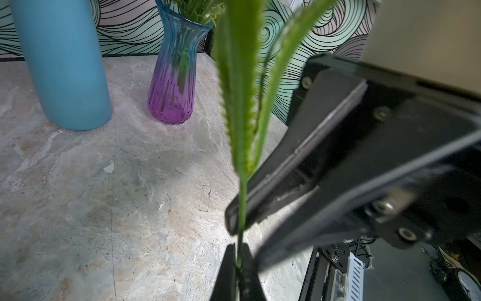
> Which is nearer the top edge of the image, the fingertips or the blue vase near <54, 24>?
the blue vase near <54, 24>
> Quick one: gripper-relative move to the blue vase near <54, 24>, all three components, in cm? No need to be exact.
left by 23 centimetres / up by 13 centimetres / forward by 19 centimetres
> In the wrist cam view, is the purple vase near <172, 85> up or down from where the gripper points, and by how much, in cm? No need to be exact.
up by 5 centimetres
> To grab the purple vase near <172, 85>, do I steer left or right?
left
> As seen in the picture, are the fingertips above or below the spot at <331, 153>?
below
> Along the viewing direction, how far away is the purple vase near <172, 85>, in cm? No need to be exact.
approx. 36 centimetres
